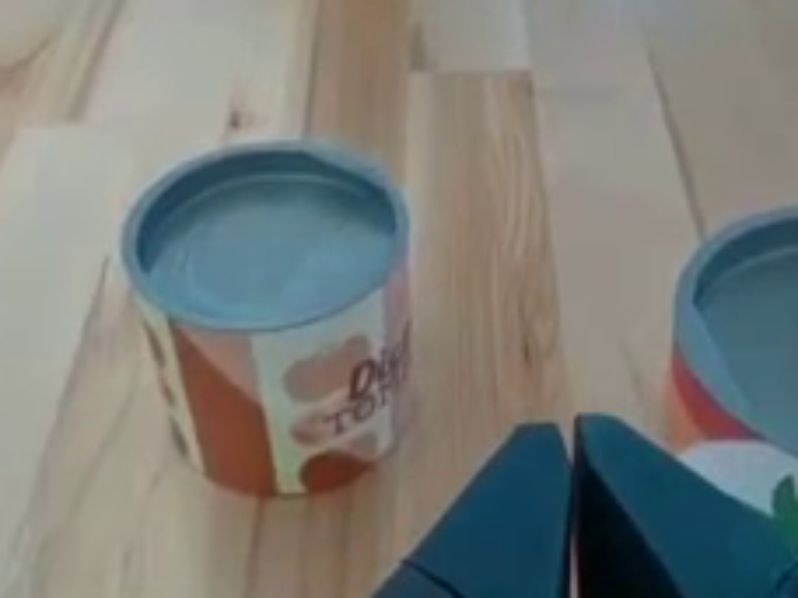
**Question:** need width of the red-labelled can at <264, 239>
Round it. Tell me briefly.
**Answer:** 6 centimetres, roughly.

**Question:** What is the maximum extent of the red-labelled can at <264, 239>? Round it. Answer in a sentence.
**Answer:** That's around 8 centimetres.

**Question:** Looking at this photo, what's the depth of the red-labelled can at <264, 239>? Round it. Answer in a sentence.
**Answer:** Its depth is about 26 centimetres.

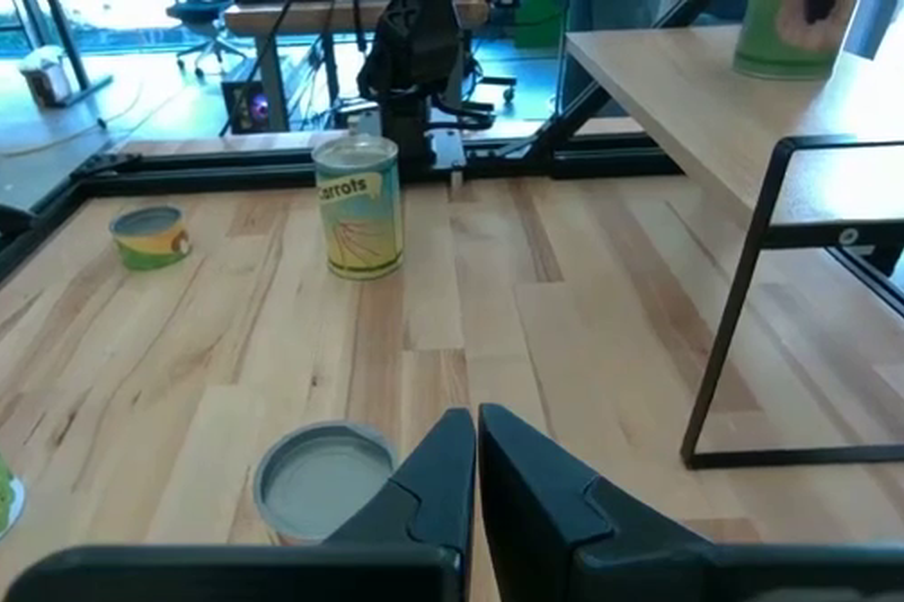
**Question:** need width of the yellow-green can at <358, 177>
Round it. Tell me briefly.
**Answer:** 6 centimetres, roughly.

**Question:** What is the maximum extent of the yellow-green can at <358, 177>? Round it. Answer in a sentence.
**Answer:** That's around 11 centimetres.

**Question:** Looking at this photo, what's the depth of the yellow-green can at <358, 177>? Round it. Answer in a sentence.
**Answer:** Its depth is about 44 centimetres.

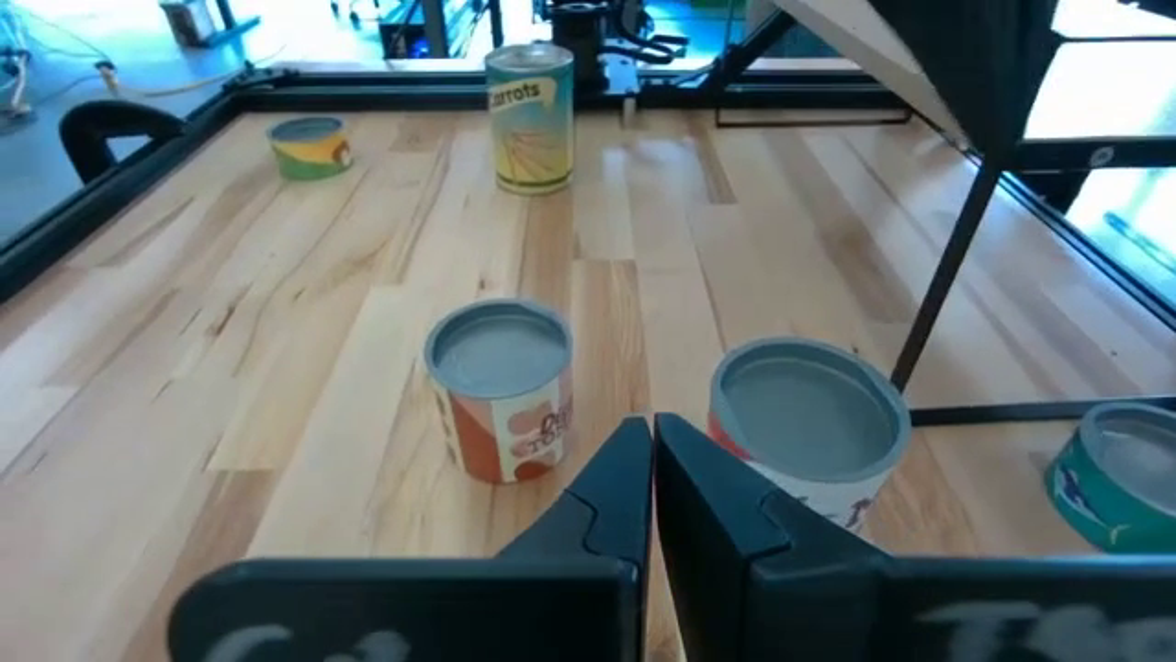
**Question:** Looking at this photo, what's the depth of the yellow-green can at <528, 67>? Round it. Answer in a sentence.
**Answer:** Its depth is about 43 centimetres.

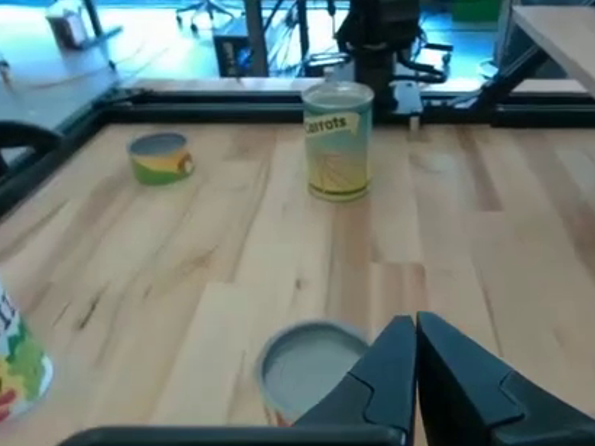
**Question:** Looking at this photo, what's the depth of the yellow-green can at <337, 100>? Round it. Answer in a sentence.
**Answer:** Its depth is about 43 centimetres.

